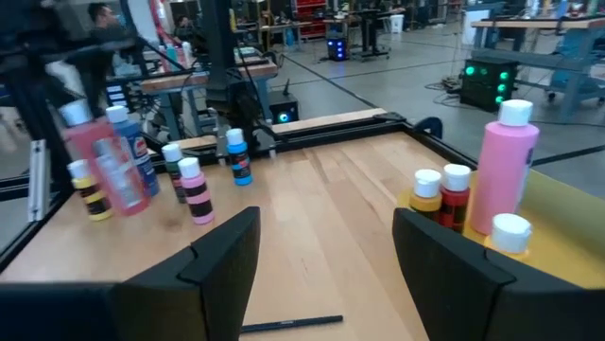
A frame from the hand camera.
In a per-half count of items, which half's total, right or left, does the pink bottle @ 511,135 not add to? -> left
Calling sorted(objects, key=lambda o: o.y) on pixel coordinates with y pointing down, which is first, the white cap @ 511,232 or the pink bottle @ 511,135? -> the pink bottle
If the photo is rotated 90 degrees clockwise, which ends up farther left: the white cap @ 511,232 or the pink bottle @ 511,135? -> the white cap
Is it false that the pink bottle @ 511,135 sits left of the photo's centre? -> yes
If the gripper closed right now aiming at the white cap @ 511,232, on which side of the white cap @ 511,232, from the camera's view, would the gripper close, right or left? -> left
